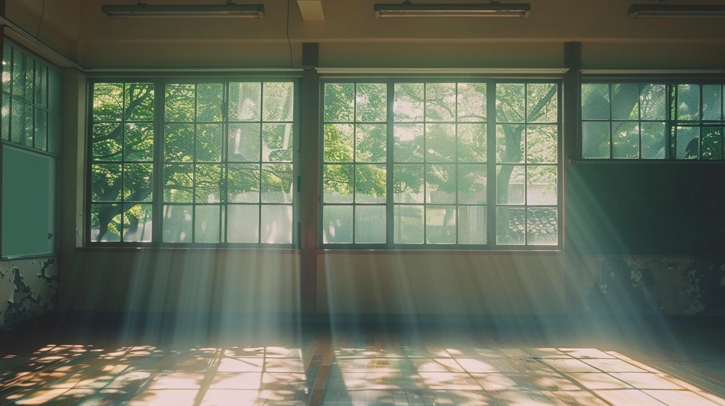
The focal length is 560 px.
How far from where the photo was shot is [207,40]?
259 inches

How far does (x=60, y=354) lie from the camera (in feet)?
16.0

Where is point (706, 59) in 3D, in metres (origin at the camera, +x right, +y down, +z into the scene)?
(3.99, -1.67, 6.47)

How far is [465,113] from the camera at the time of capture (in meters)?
6.63

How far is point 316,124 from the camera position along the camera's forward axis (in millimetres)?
6591

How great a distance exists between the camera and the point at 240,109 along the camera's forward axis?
6691 millimetres

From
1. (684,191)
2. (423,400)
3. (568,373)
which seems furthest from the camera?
(684,191)

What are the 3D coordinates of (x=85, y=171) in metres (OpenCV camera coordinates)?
(-3.28, -0.37, 6.74)

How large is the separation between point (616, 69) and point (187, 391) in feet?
18.5

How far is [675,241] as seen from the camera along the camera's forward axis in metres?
6.37

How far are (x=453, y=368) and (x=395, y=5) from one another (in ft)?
11.7

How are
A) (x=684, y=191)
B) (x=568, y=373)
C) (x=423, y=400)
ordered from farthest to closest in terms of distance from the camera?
(x=684, y=191)
(x=568, y=373)
(x=423, y=400)

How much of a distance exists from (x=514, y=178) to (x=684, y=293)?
91.5 inches

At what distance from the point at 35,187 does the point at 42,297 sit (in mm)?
1217

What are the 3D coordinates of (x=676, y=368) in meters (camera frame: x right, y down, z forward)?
(2.52, 1.33, 4.45)

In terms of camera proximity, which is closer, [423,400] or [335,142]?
[423,400]

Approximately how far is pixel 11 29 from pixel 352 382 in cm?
462

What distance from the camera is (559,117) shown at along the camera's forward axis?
6.59 m

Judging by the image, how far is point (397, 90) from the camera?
21.8ft

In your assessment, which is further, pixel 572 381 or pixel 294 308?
pixel 294 308

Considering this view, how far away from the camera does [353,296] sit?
6.46 meters

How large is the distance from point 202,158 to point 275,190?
94cm

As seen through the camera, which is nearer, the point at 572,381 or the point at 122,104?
the point at 572,381
